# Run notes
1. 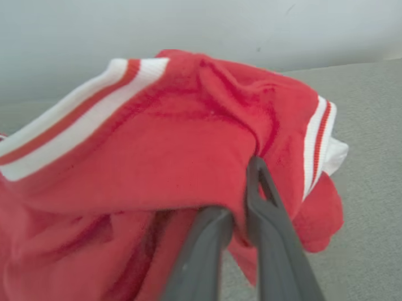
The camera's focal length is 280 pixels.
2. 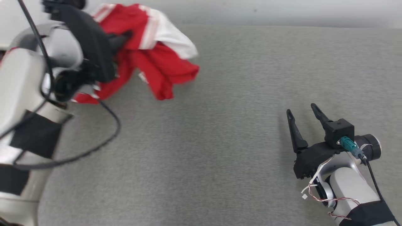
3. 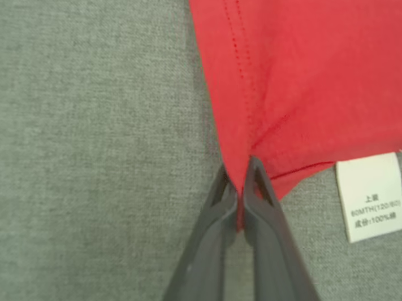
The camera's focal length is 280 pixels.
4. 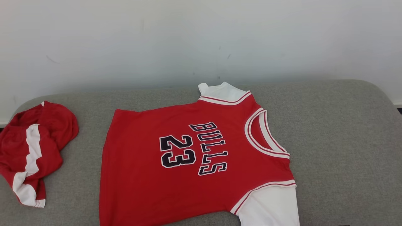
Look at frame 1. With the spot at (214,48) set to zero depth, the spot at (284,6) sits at -0.06 m.
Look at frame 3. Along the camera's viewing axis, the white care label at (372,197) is 0.10 m out.
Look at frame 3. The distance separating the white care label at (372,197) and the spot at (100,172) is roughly 0.10 m.
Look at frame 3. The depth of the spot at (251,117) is 0.10 m.
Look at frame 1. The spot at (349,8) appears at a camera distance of 0.43 m.
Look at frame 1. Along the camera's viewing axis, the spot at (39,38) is 0.41 m out.
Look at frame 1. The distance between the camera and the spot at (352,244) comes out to 0.27 m.
